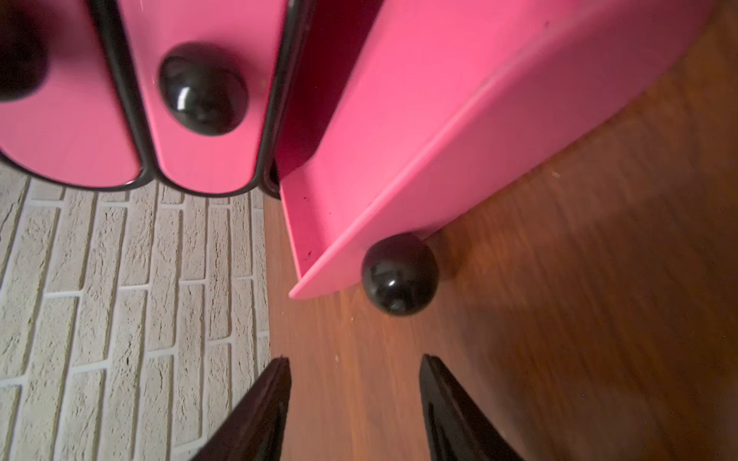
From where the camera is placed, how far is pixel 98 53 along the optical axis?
92 millimetres

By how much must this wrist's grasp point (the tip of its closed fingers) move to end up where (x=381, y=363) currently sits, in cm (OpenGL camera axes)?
(1.2, -2.3, -5.6)

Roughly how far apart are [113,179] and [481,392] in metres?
0.20

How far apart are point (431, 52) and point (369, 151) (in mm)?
51

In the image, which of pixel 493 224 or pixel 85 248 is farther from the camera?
pixel 85 248

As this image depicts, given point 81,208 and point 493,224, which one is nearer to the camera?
point 493,224

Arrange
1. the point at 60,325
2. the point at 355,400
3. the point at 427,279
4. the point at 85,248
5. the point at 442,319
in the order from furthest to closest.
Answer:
the point at 85,248
the point at 60,325
the point at 355,400
the point at 442,319
the point at 427,279

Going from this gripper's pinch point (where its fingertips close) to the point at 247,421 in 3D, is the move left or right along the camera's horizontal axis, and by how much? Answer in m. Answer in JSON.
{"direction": "left", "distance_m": 0.028}

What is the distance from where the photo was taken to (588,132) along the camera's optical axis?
0.07m

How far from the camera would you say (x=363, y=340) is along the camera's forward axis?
17.1 centimetres

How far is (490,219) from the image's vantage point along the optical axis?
9.4cm

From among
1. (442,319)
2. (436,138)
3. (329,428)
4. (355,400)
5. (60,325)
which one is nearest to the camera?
(436,138)

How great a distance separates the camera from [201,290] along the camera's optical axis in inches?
19.57

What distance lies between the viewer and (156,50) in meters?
0.09

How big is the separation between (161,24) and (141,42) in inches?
0.43

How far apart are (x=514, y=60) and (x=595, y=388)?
0.08m

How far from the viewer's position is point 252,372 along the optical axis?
1.625 feet

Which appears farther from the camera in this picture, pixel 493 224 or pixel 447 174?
pixel 493 224

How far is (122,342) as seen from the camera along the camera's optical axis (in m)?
0.42

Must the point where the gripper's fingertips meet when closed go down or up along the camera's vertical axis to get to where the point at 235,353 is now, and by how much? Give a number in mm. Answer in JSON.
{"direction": "down", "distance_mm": 172}

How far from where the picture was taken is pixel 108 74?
0.10 metres

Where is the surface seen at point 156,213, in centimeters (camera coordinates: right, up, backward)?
(-40.0, 2.8, -50.5)

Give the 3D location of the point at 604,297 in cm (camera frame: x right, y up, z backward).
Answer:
(6.2, -1.6, -6.5)

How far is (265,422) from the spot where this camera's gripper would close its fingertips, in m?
0.04

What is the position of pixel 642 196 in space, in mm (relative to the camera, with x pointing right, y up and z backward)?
(65, 7, -60)

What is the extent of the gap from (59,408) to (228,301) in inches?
9.71

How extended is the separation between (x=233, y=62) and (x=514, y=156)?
103mm
